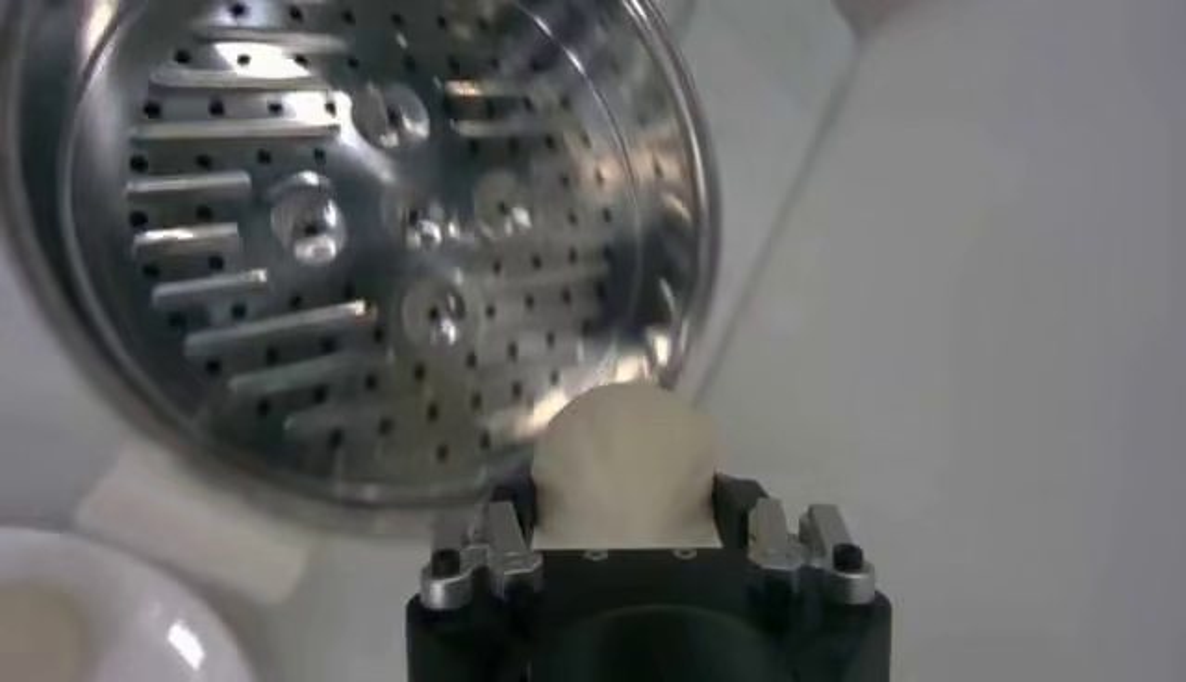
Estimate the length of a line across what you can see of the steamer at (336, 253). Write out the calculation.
Actual size ≈ 29.1 cm
Opposite edges: (26, 253), (716, 253)
Size in the image = 716 - 26 = 690 px
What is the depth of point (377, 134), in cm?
31.3
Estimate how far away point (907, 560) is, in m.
0.609
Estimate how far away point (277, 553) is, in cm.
24.4
